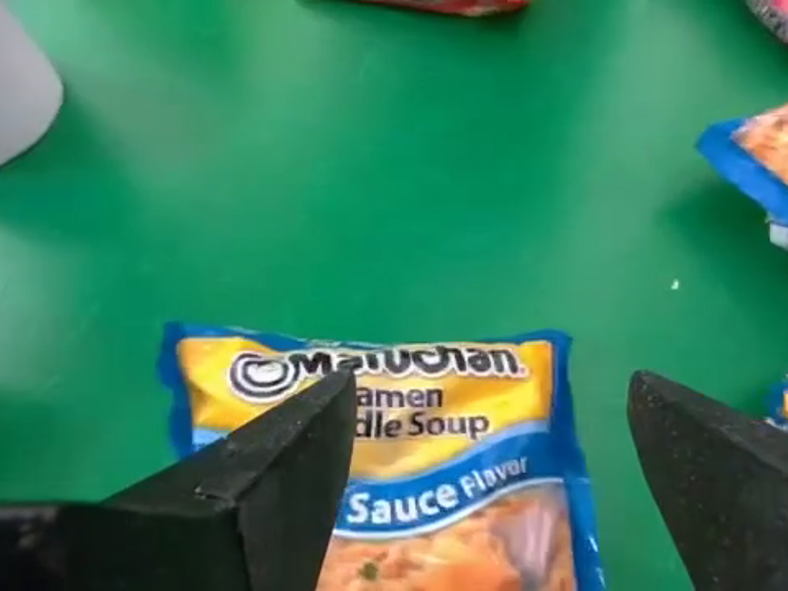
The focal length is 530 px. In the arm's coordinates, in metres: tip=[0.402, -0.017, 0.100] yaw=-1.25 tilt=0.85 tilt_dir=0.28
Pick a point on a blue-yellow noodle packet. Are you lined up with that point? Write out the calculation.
Blue-yellow noodle packet: at (468, 509)
Going straight down, the gripper lands at: (472, 458)
Offset right in the image: about -0.002 m
Offset up in the image: about -0.014 m
Image right, in the arm's axes = (cos(yaw), sin(yaw)) = (cos(-1.25), sin(-1.25)) = (0.315, -0.949)
Image up, in the arm's axes = (-sin(yaw), cos(yaw)) = (0.949, 0.315)
Move = offset right * image right + offset up * image up = -0.002 * (0.315, -0.949) + (-0.014) * (0.949, 0.315) = (-0.014, -0.003) m
Target = tip + move = (0.402, -0.017) + (-0.014, -0.003) = (0.388, -0.020) m
Length of the move = sqrt((-0.014)^2 + (-0.003)^2) = 0.014 m
Lined up (within 0.02 m)? 0.014 < 0.02, so yes
